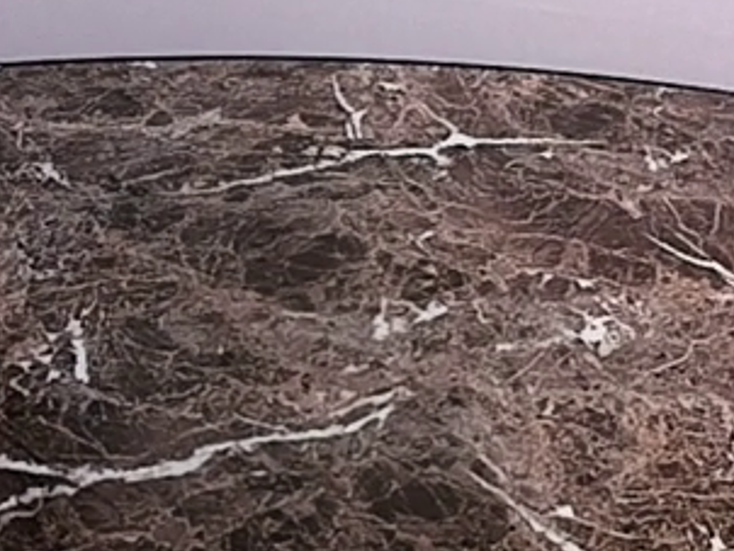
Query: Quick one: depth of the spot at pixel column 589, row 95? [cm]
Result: about 59.2 cm
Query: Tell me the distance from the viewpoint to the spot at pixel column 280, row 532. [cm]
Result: about 33.3 cm
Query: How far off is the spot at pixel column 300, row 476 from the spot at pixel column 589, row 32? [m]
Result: about 0.427 m
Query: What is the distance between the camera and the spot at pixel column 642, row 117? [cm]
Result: about 58.4 cm
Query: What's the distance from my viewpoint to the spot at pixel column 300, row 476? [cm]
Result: about 35.2 cm
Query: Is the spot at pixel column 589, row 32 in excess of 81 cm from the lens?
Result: no
